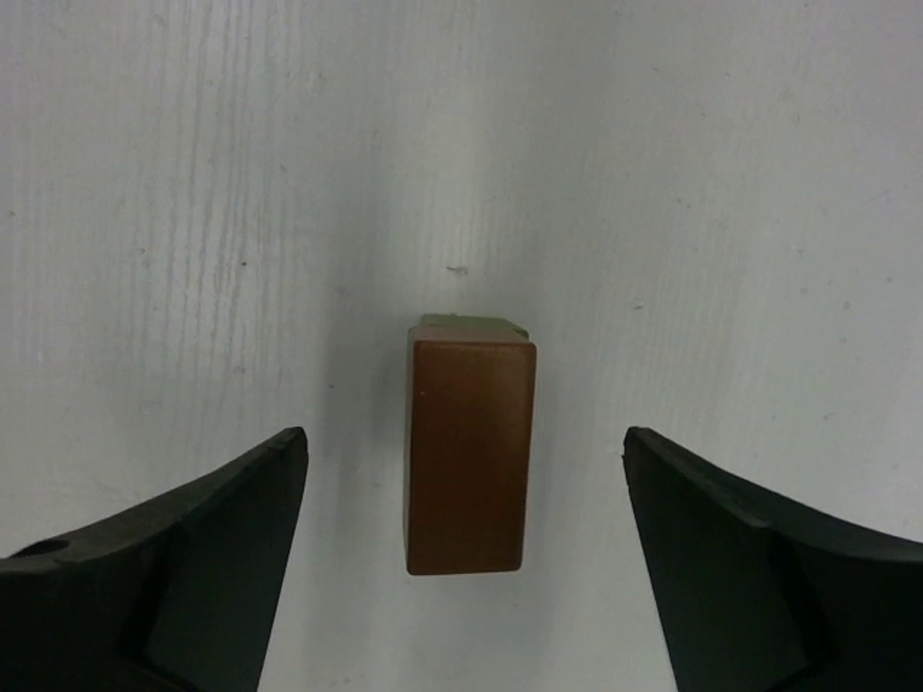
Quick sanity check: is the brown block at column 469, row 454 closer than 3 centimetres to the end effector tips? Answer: yes
